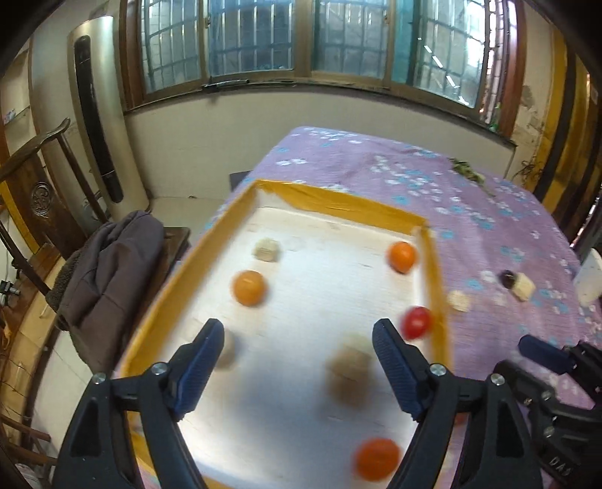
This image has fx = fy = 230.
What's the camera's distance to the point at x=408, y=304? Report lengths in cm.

About 21.7cm from the camera.

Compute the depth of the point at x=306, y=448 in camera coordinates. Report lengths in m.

The point at x=306, y=448 sits about 0.126m away.

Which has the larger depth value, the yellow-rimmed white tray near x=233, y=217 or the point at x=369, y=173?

The point at x=369, y=173 lies farther out.

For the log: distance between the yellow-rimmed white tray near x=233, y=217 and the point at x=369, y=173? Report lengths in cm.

About 29.2cm, straight-line.

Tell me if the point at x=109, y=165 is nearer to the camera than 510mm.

Nope.

